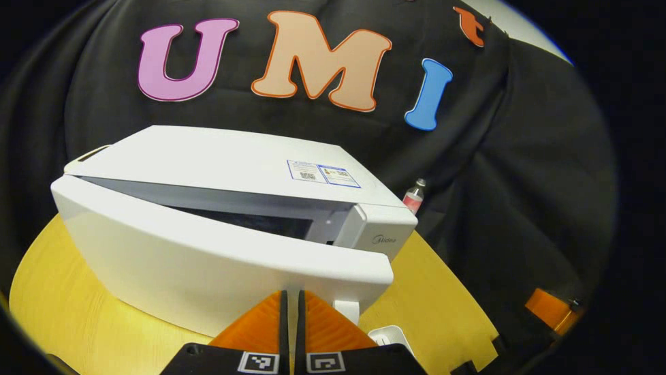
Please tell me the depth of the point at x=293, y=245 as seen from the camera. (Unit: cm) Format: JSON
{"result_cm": 12.6}
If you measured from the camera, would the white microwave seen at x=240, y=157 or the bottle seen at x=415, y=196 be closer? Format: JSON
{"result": "white microwave"}
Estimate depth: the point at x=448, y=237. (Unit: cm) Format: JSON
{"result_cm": 90.7}
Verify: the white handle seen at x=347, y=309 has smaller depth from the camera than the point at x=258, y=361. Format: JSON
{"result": false}
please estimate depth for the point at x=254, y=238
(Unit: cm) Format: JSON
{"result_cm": 12.0}
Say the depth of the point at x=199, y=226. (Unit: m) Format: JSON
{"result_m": 0.111}
